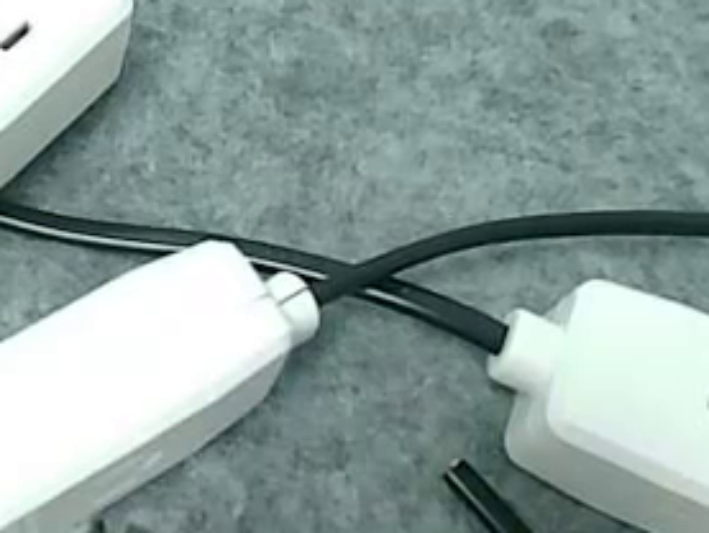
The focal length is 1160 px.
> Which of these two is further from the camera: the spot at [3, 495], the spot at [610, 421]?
Probably the spot at [610, 421].
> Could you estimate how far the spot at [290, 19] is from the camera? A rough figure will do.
That's 0.17 m.
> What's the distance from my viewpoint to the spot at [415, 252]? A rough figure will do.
Depth: 0.15 m.
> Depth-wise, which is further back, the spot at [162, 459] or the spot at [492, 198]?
The spot at [492, 198] is farther.
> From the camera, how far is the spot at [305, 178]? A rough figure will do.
About 0.16 m.
